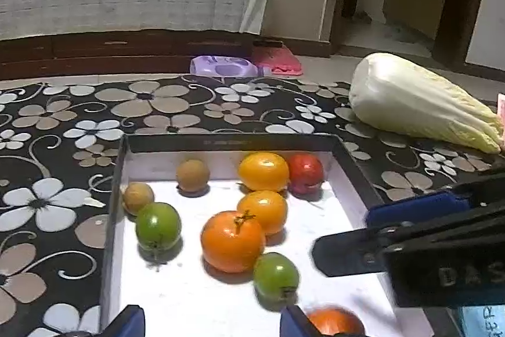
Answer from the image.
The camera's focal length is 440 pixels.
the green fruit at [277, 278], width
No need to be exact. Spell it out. Twenty-six millimetres
